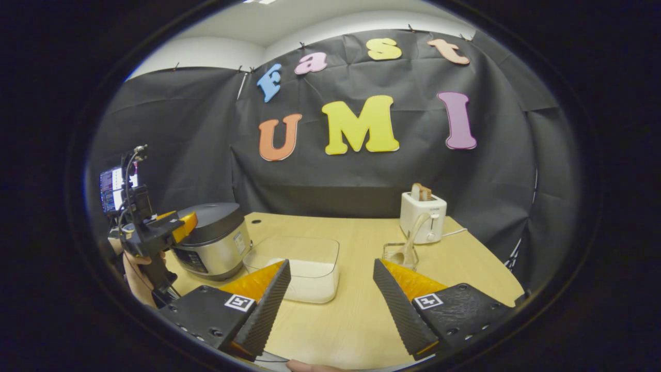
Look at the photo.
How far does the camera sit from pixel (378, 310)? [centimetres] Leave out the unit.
25.9
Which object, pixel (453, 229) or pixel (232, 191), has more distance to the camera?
pixel (232, 191)
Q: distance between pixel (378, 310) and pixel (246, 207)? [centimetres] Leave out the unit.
107.0
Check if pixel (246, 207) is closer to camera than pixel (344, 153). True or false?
False.
